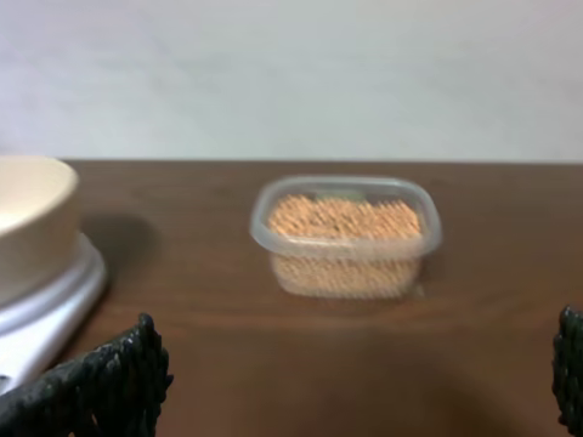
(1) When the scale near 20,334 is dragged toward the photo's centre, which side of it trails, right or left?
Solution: Left.
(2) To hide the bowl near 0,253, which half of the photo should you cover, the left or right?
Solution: Left.
